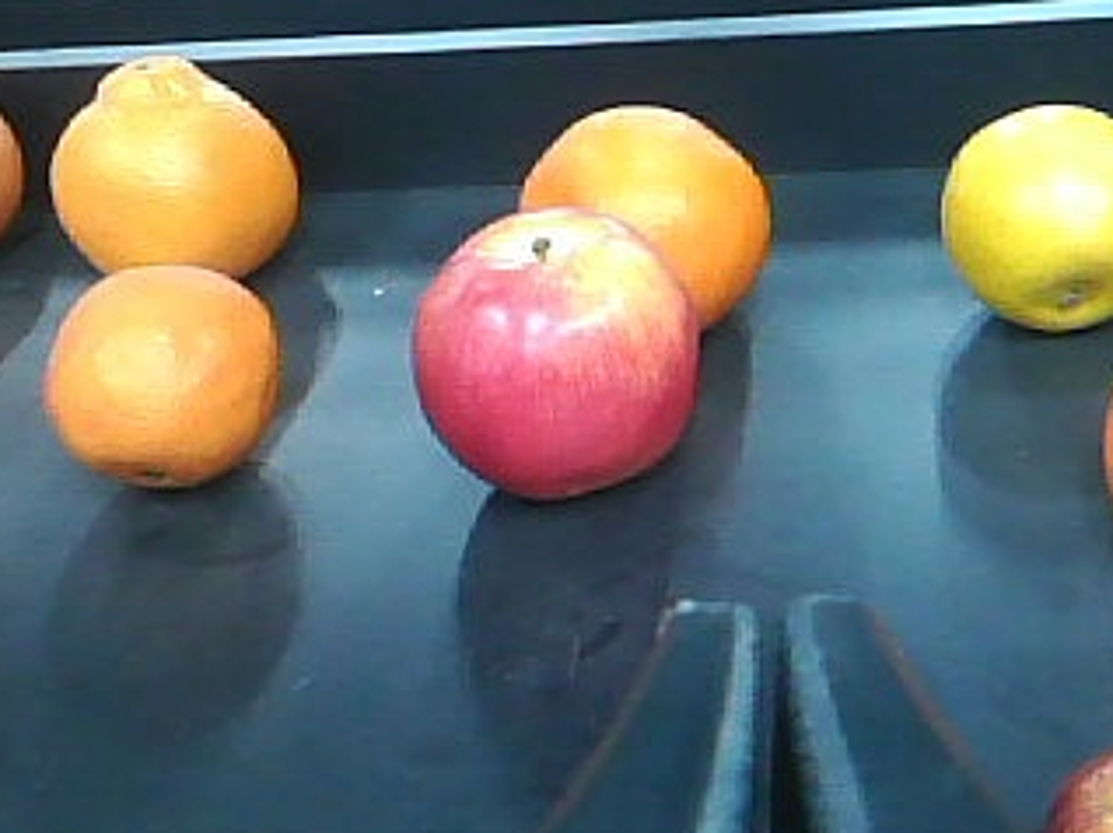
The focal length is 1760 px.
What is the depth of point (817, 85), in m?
0.801
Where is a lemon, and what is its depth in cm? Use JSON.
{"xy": [1055, 194], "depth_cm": 63.0}
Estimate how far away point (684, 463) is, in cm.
61.6
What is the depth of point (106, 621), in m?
0.562
